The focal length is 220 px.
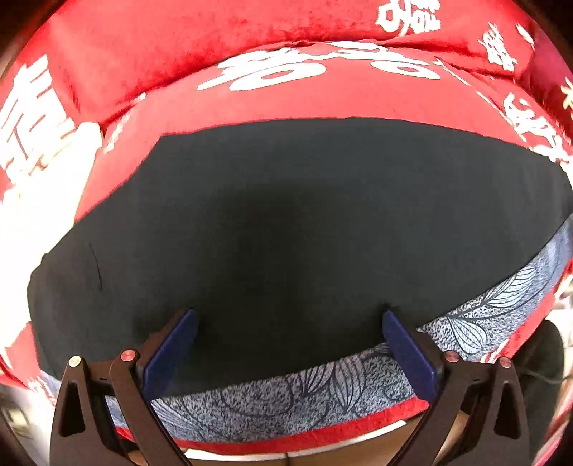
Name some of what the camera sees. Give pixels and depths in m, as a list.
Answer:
- dark pants (286,222): 0.120 m
- red sofa cover (250,104): 0.184 m

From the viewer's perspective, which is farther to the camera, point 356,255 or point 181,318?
point 356,255

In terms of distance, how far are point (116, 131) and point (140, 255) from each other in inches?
11.75

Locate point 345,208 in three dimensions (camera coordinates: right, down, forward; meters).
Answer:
(0.033, -0.020, 0.122)

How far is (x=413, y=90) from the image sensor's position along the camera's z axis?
0.180m

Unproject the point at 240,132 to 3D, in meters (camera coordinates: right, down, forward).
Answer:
(-0.034, -0.079, 0.141)

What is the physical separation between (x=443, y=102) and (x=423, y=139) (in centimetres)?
11.7

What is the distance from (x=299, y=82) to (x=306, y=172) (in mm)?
147

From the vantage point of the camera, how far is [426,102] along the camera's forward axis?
0.554 feet

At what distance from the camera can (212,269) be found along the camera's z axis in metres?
0.113

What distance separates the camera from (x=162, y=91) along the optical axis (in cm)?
26.5

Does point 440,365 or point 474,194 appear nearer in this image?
point 440,365

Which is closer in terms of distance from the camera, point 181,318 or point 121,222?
point 181,318

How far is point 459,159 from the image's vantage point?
0.133 meters

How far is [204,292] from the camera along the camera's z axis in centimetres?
11.0

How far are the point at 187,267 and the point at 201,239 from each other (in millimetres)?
18

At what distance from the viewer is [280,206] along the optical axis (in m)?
0.123

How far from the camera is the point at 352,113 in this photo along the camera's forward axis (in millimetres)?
162
